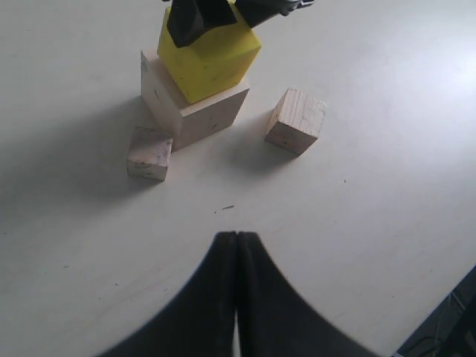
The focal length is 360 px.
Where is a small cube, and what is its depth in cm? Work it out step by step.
Location: (151, 144)
Endpoints: (145, 177), (153, 128)
Size in pixels = sqrt((153 - 145)^2 + (177 - 128)^2) = 50 px
Physical size ≈ 5.1 cm
Depth = focal length * physical size / size in pixels = 360 * 5.1 / 50 = 36.7 cm
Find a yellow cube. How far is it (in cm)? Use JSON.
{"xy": [207, 67], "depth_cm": 29.6}
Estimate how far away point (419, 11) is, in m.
0.600
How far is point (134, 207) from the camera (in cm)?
37.1
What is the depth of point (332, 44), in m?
0.525
